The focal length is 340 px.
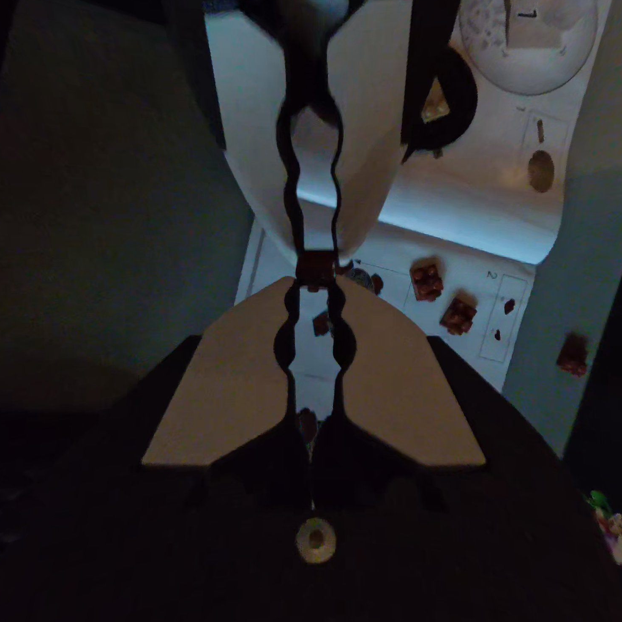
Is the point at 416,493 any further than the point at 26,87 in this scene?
No

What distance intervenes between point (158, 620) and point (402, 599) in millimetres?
31

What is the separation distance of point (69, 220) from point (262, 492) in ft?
0.620

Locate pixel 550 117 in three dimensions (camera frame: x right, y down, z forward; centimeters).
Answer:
(14.9, -12.0, 20.5)

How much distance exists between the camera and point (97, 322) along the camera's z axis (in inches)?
7.64

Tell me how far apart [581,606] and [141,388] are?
0.086 metres

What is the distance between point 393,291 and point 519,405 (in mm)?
114

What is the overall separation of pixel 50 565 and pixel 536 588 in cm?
6.8

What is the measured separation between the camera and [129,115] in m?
0.186

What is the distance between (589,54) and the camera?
20.3 centimetres

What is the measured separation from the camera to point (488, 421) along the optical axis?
7.1cm

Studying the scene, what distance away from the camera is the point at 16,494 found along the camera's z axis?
0.179m

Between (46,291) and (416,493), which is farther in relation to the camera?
(46,291)

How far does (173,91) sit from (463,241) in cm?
18.8

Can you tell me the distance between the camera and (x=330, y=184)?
0.195 meters

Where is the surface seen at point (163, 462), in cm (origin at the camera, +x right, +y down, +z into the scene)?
(-2.7, 2.8, 6.5)

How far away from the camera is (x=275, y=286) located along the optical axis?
0.117 metres

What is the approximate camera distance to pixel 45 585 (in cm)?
5.0

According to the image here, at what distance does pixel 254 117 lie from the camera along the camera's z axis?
4.83 inches

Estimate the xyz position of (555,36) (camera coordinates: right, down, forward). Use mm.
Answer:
(149, -168, 201)
